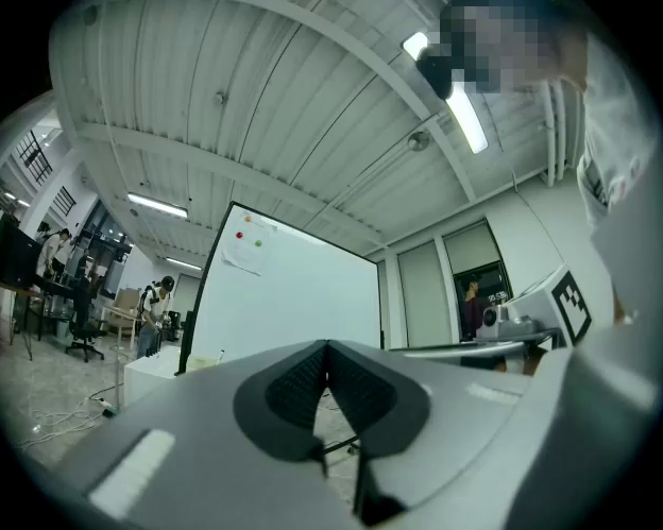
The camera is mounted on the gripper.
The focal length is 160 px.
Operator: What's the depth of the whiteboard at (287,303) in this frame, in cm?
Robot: about 73.4 cm
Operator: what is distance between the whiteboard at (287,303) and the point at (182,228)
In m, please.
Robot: about 3.513 m
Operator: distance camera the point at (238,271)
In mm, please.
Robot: about 631 mm
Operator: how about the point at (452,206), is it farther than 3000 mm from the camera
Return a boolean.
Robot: false
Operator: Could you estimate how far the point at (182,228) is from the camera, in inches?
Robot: about 100.3 in
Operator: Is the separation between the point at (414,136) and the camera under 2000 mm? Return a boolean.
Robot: true
